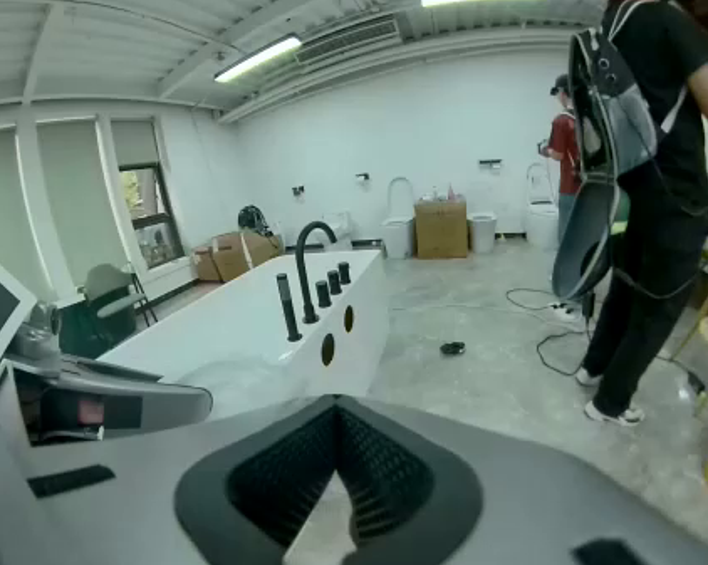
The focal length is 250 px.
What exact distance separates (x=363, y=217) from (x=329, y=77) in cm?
193.9

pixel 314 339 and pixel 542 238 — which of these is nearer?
pixel 314 339

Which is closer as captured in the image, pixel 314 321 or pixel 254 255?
pixel 314 321

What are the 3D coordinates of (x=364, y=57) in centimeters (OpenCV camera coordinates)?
(17.2, -259.9, 234.7)

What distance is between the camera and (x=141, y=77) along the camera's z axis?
1.833 metres

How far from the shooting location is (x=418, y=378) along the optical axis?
3.938 feet

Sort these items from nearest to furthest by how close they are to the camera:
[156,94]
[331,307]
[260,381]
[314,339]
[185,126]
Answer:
[260,381]
[314,339]
[331,307]
[156,94]
[185,126]

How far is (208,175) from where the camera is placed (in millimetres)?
3275

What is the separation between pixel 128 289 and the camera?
6.387 feet

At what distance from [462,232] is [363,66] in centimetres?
230.8

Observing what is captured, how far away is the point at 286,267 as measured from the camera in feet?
4.537

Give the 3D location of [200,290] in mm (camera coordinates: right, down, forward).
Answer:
(-1927, 115, 2861)

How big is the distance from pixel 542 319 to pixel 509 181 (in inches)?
82.08

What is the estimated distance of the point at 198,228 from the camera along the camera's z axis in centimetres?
321.0

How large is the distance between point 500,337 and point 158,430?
5.233ft

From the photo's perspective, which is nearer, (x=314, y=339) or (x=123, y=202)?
(x=314, y=339)

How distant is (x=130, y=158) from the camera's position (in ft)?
7.560

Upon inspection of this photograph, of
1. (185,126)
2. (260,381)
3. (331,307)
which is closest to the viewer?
(260,381)

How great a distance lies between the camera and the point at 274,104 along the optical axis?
322.5 cm

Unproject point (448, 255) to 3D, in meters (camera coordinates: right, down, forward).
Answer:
(1.039, -0.289, 2.693)

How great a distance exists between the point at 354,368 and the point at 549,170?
323.9cm

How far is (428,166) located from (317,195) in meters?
1.640

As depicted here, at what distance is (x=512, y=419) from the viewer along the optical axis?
34.36 inches
